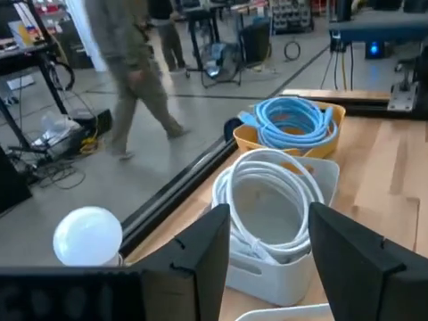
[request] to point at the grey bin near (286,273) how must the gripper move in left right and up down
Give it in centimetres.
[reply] Aiming the tool tip at the grey bin near (286,273) without moving forward requires 3.2 cm to the right and 14.0 cm down.
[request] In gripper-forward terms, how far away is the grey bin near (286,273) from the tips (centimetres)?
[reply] Depth-wise, along the approach, the grey bin near (286,273) lies in front of the fingers by 12.9 cm.
